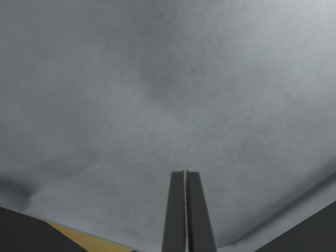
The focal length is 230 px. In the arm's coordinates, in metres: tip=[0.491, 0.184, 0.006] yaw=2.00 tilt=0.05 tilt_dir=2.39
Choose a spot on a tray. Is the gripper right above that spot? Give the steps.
Tray: pixel (167, 112)
Where the gripper would land: (178, 119)
Offset right in the image ≈ -0.008 m
Offset up in the image ≈ 0.005 m
Image right, in the arm's axes = (cos(yaw), sin(yaw)) = (cos(2.00), sin(2.00)) = (-0.416, 0.909)
Image up, in the arm's axes = (-sin(yaw), cos(yaw)) = (-0.909, -0.416)
Move = offset right × image right + offset up × image up = -0.008 × (-0.416, 0.909) + 0.005 × (-0.909, -0.416) = (-0.001, -0.009) m
Goal = tip + move = (0.491, 0.184) + (-0.001, -0.009) = (0.490, 0.175) m
Distance to move = √((-0.001)² + (-0.009)²) = 0.009 m
Lined up (within 0.02 m)? 0.009 < 0.02, so yes
